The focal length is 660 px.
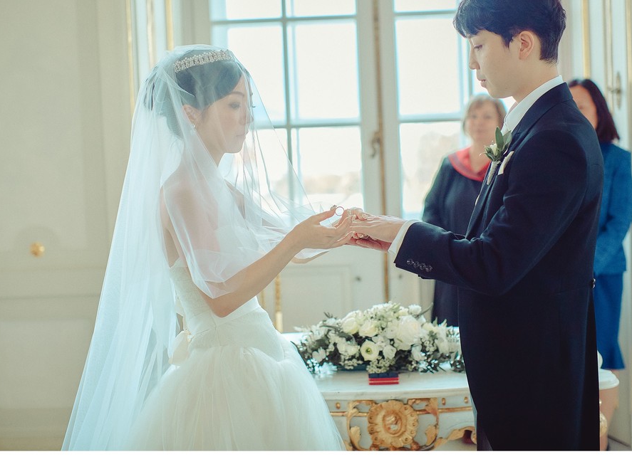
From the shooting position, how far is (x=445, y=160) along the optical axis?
11.0 ft

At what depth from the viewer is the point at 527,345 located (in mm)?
1518

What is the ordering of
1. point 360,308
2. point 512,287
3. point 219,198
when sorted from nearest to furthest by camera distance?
1. point 512,287
2. point 219,198
3. point 360,308

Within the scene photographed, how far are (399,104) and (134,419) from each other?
2.50 m

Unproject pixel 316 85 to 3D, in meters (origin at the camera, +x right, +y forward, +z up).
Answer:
(0.00, 3.78, 0.85)

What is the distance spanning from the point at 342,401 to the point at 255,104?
100 centimetres

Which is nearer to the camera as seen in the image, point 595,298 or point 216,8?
point 595,298

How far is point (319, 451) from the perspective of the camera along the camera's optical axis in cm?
180

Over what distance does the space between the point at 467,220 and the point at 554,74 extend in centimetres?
168

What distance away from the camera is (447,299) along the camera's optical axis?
3239 mm

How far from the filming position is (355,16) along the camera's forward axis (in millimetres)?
3757

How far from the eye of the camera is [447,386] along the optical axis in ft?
7.25

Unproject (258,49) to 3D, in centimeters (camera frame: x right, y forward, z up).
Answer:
(-32, 378, 105)

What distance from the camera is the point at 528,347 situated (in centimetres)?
152

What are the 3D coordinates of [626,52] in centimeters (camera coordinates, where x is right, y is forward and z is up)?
(154, 325, 91)

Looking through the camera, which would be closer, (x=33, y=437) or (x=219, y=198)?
(x=219, y=198)

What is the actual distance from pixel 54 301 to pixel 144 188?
183 cm

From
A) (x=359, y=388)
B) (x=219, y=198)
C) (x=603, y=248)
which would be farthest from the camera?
(x=603, y=248)

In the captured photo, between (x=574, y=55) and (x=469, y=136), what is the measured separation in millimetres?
924

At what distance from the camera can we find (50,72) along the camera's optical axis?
337 centimetres

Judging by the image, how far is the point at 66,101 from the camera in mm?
3377

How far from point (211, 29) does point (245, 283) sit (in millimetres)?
2453

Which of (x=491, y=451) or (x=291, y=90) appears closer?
(x=491, y=451)
